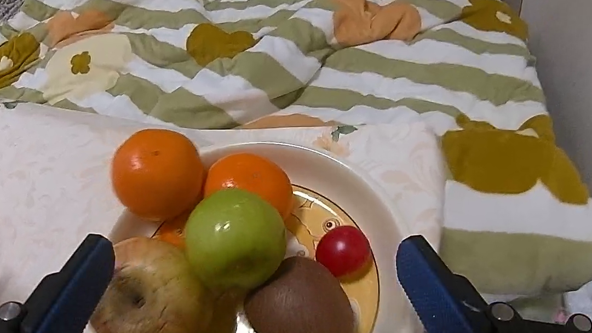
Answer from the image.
A grasp on the large green apple at (235, 233) requires a jaw opening of about 4.9 cm.
The camera depth at the small orange fruit at (156, 166) is 18.9 cm.
Of the pair the small red fruit at (342, 250) and the striped quilt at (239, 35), the one farther out is the striped quilt.
